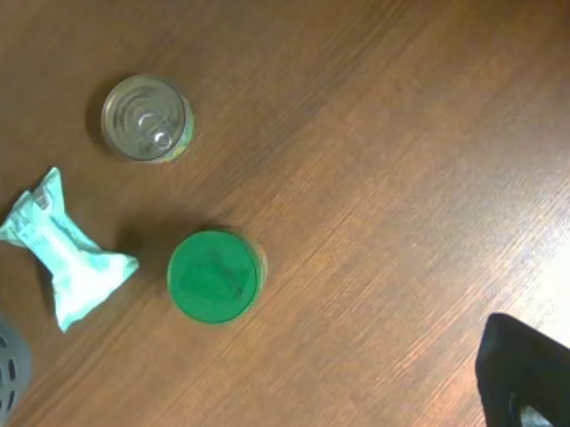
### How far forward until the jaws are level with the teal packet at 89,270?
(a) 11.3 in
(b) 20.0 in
(a)

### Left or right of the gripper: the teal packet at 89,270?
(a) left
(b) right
(a)

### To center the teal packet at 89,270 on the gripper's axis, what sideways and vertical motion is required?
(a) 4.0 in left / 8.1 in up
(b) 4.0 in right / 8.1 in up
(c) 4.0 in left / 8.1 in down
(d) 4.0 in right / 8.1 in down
(c)

